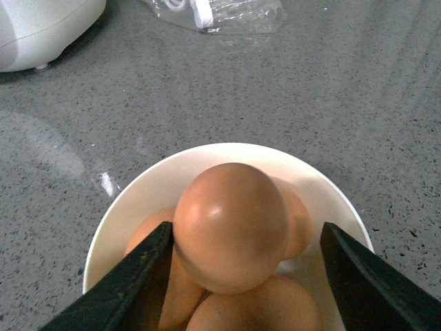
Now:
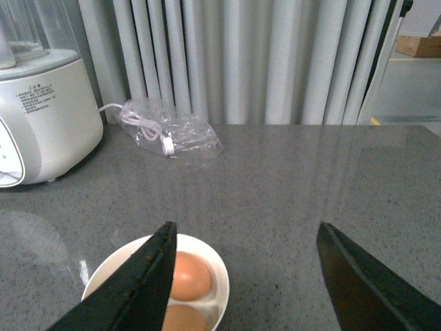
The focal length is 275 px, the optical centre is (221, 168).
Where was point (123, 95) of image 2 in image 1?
out of view
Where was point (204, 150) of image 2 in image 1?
[260, 19]
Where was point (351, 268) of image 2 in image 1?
on the gripper
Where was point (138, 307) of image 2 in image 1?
on the gripper
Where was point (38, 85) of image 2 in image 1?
out of view
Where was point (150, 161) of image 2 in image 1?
[179, 39]
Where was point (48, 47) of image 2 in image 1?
out of view
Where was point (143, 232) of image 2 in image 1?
[180, 139]
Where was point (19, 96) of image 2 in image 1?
out of view
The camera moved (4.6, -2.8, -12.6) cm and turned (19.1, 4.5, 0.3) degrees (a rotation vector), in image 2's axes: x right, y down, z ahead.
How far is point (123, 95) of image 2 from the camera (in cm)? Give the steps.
Same point in image 1: out of view, so can't triangulate
Estimated depth ≈ 60.2 cm
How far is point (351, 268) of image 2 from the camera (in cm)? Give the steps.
Same point in image 1: it moves with the camera, so can't triangulate
Estimated depth ≈ 7.7 cm
